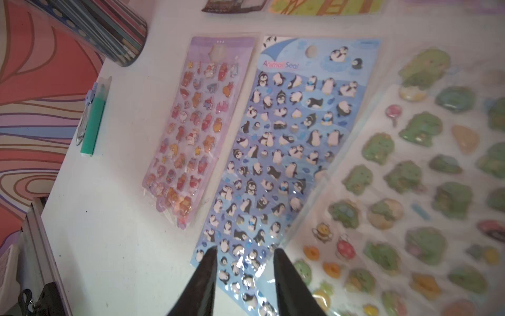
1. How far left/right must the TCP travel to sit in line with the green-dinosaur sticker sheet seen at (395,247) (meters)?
0.094 to the right
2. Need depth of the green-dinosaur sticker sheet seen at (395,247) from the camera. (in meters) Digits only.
0.111
